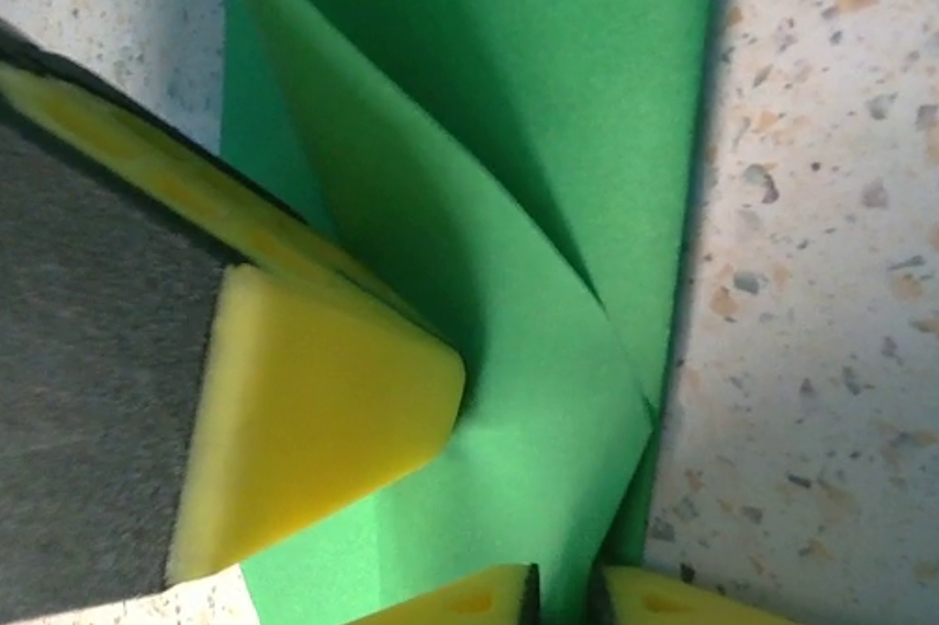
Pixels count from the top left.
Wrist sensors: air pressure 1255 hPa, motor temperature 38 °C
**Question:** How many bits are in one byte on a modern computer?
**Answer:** Eight

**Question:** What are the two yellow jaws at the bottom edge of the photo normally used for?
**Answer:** Gripping objects

**Question:** How far does the hand need to go straight ahead to be even with the paper located at (518, 155)? [cm] Digits only.
**Answer:** 2.4

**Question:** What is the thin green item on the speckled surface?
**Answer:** A piece of paper

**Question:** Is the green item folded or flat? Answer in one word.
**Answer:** Folded

**Question:** Need the vertical delta between the gripper's pointing axis and the paper located at (518, 155) in gripper coordinates. [cm]
**Answer:** 5.1 up

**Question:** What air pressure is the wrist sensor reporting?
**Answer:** 1255 hPa

